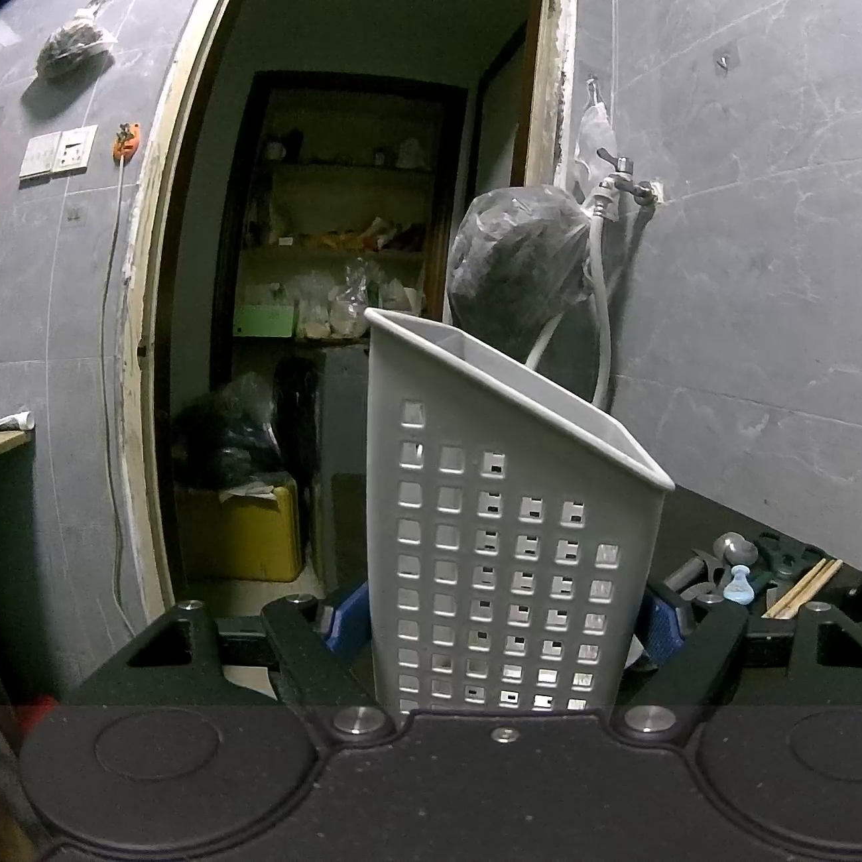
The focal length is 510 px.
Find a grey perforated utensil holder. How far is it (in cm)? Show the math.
Location: (500, 531)
Endpoints: (367, 512), (661, 512)
Size in the image = 661 − 367 = 294 px
Real size ≈ 6.8 cm
Distance from the camera = focal length × real size / size in the image = 510 × 6.8 / 294 = 11.8 cm
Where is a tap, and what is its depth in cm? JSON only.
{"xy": [623, 180], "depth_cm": 70.9}
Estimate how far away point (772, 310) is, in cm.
53.9
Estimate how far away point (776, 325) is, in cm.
53.7
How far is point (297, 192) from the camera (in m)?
1.728
